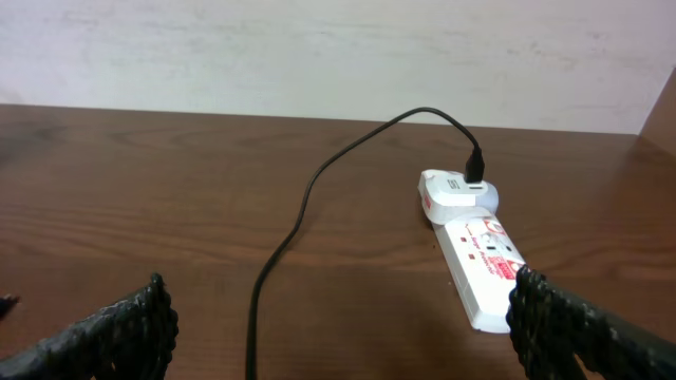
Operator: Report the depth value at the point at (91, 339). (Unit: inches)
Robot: ~2.7 inches
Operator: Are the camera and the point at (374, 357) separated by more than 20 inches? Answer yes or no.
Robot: No
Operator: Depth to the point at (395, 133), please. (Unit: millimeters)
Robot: ~569 millimeters
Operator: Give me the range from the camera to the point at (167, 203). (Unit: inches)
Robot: ~15.2 inches
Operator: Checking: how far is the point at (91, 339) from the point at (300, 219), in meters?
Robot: ~0.300 meters
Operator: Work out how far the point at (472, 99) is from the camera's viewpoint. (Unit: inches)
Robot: ~23.2 inches
